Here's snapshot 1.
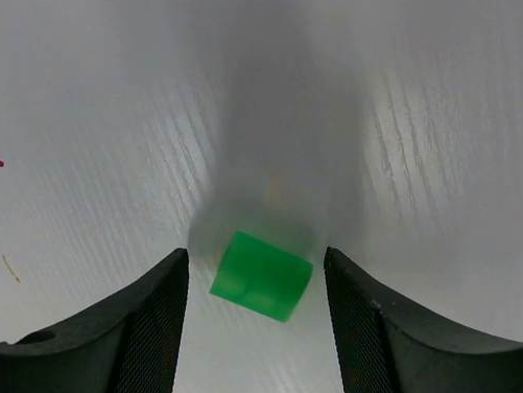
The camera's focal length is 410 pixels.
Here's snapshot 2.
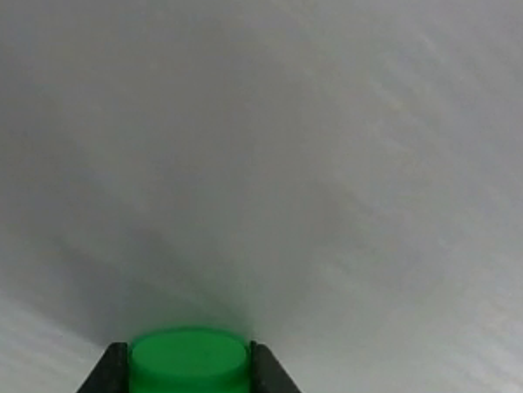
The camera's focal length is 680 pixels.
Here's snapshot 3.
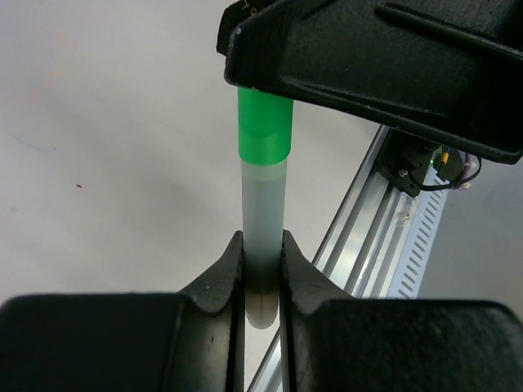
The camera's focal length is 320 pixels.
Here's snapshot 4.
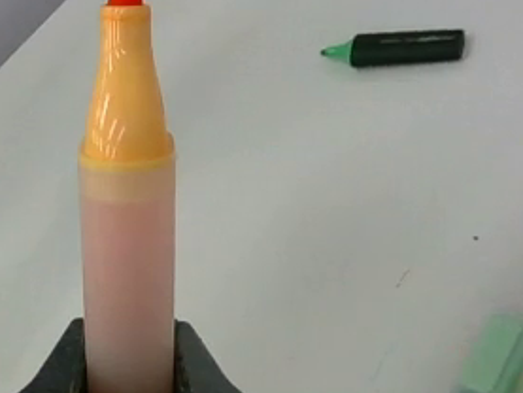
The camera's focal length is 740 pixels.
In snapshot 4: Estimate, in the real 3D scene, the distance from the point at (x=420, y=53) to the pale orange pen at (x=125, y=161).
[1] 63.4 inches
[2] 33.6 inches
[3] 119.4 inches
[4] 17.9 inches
4

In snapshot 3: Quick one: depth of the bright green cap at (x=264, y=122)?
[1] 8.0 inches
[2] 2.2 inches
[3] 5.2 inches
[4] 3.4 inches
4

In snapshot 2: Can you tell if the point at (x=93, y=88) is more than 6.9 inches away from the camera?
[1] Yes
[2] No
2

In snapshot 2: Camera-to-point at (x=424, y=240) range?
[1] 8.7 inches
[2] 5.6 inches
2

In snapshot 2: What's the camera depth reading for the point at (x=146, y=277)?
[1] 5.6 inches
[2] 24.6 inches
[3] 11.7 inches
1

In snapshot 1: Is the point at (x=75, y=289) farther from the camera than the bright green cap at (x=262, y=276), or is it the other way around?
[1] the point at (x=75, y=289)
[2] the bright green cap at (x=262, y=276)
1

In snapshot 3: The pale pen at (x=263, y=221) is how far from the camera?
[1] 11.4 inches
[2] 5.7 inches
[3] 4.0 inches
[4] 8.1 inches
3

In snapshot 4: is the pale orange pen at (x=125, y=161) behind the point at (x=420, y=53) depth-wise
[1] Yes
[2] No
2

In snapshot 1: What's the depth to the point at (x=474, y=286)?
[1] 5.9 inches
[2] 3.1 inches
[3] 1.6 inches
1

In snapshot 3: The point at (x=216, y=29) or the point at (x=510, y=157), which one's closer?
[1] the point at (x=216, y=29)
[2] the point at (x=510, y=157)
2

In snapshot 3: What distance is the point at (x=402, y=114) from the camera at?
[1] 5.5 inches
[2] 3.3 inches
2

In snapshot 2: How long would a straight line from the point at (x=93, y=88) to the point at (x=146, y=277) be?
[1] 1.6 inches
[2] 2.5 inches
1

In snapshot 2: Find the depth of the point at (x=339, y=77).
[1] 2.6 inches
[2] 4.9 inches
2

